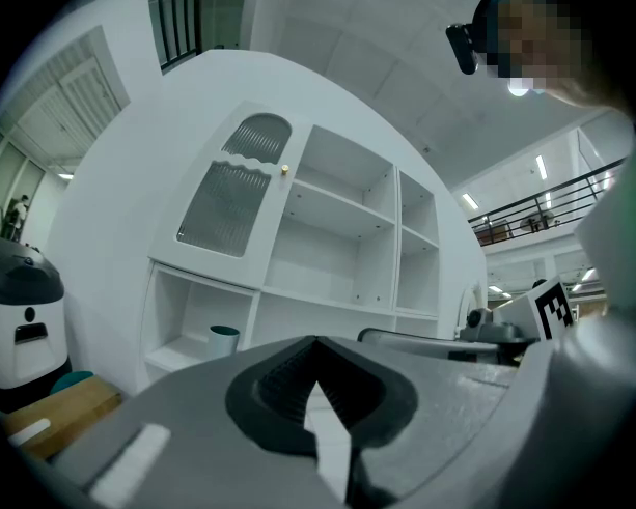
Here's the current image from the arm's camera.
need distance the point at (372, 207) to the cup near (224, 340)
Use millimeters. Reply in plain English.
Roughly 743 millimeters.
At what distance from the camera does the cup near (224, 340) appear in millimeters? Reply in plain English.
The depth is 307 millimeters.
Quick check: how far is the point at (309, 348) from the point at (272, 326) in millimeters? Reply in plain English.
roughly 525 millimeters
whats closer to the camera the point at (372, 207) or the point at (272, 326)
Reply in plain English.
Pretty sure it's the point at (272, 326).
